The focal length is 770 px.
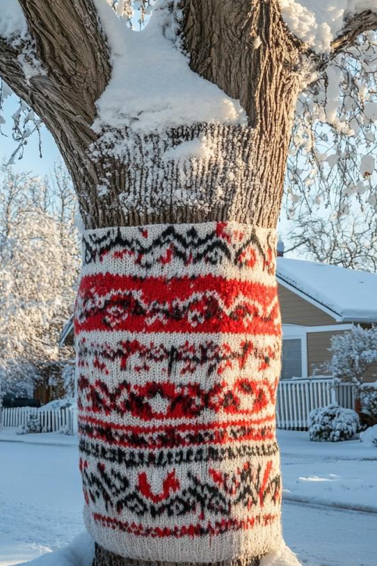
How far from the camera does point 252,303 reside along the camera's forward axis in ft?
11.0

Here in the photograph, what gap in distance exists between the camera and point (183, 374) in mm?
3176

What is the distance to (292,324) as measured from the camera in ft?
76.0

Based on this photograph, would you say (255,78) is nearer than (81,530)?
Yes

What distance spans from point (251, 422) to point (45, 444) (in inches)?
707

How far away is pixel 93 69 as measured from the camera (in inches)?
133

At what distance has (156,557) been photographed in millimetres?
3255

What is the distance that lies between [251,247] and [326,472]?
404 inches

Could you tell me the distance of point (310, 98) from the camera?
6.11 metres

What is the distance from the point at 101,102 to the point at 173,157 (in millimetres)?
409

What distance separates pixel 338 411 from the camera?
18.9 m

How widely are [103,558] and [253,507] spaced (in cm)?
72

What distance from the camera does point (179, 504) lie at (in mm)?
3181

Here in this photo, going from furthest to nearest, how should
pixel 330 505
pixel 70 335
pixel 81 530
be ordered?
pixel 70 335
pixel 330 505
pixel 81 530

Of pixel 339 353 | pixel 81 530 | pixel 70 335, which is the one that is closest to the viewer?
pixel 81 530

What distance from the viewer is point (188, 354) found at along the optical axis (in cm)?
318

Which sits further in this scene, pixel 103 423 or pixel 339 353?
pixel 339 353

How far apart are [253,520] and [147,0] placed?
5243 mm

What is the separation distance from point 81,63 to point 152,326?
47.4 inches

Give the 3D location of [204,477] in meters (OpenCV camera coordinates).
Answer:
(0.06, 0.78, 3.17)

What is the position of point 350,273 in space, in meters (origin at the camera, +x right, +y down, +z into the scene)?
(5.20, -0.30, 24.94)

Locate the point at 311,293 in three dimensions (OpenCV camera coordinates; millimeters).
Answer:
(3474, 284, 22063)
